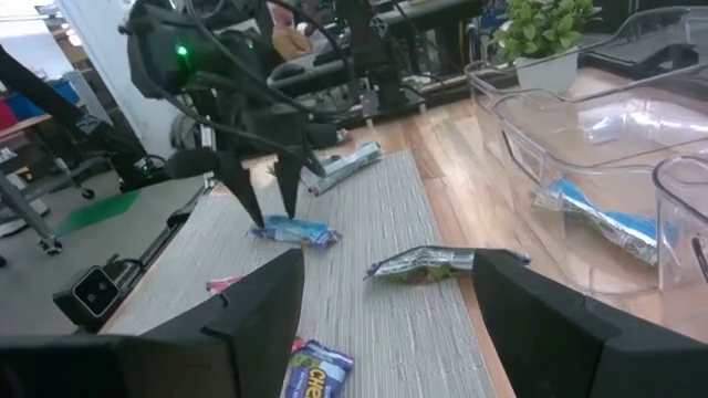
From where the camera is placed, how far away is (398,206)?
16.81 inches

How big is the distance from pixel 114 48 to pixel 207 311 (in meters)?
4.07

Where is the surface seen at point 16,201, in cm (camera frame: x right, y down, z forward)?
(-253.5, 0.6, 266.1)

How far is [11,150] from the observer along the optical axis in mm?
3203

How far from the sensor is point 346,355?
10.18 inches

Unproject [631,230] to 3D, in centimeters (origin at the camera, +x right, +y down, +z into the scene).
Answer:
(20.4, 2.2, 26.4)

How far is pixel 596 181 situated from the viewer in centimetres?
31.8

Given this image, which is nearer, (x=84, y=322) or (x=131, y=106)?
(x=84, y=322)

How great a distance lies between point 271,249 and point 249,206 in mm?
60

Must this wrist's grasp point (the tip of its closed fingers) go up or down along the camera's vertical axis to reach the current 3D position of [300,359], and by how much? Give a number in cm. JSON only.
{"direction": "down", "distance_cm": 9.3}

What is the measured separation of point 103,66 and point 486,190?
3.90 meters

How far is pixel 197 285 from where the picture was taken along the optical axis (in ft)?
1.32

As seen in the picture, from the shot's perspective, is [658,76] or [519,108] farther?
[658,76]

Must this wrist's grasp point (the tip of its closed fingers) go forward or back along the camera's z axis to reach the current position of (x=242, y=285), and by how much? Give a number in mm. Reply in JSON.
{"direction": "back", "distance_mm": 31}

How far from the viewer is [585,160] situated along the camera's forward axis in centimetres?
39.4

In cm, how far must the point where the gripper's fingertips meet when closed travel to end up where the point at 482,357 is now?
16.8

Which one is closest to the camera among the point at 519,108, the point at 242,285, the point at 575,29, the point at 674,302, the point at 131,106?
the point at 242,285

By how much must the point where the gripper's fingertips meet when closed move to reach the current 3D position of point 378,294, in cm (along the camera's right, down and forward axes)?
(1.0, 6.3, 20.2)

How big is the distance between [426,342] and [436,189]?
216mm

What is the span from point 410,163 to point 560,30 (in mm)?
270

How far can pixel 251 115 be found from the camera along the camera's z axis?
360 millimetres

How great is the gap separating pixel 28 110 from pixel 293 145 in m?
3.86

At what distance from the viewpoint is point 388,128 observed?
2.206 ft

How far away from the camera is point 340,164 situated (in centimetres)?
53.2

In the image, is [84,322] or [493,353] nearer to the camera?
[493,353]

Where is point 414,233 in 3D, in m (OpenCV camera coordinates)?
(0.061, 0.034, 0.373)

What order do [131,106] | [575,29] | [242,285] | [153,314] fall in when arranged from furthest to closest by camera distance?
[131,106]
[575,29]
[153,314]
[242,285]
